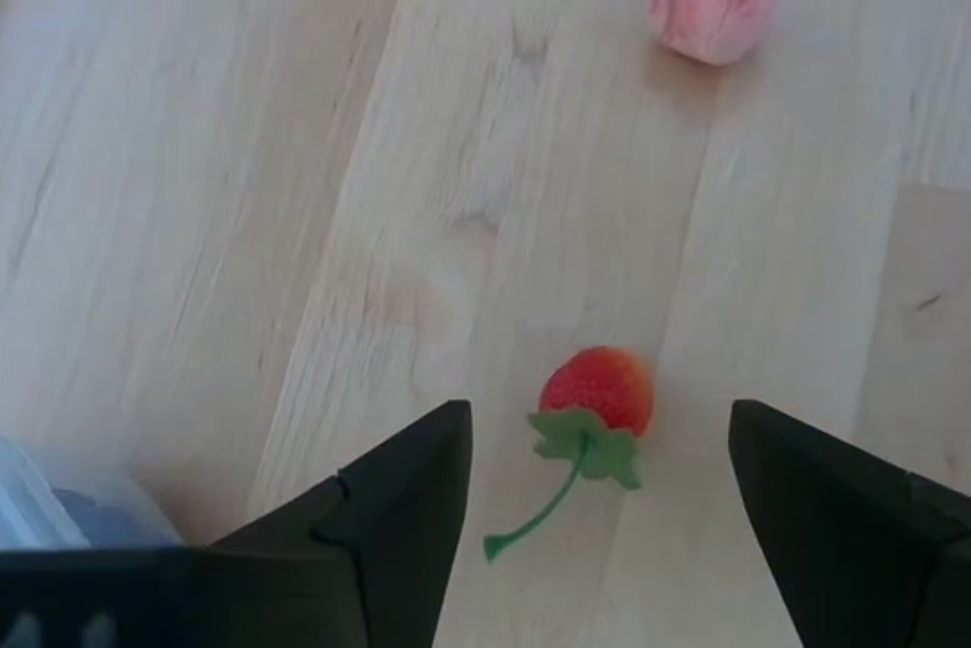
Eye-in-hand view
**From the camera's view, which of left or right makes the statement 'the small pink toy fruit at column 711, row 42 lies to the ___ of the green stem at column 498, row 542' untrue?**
left

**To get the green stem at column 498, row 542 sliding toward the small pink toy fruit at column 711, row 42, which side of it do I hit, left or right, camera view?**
left

